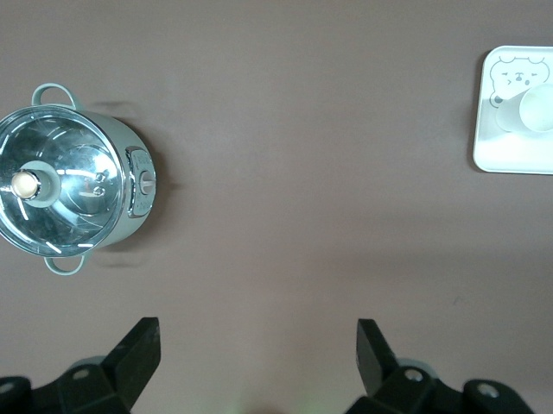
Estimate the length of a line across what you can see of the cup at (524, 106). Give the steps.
Physical span ~ 6.4 cm
Edge pixels: (524, 91), (524, 132)
Span in the image = 132 - 91 = 41 px
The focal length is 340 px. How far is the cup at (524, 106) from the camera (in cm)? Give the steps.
Distance from the camera = focal length * physical span / span in the image = 340 * 6.4 / 41 = 53.1 cm
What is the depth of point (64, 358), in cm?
70.6
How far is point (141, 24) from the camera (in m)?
0.615
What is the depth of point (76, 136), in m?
0.578
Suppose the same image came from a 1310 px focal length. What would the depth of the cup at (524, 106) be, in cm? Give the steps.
Distance from the camera = focal length * physical span / span in the image = 1310 * 6.4 / 41 = 204.5 cm
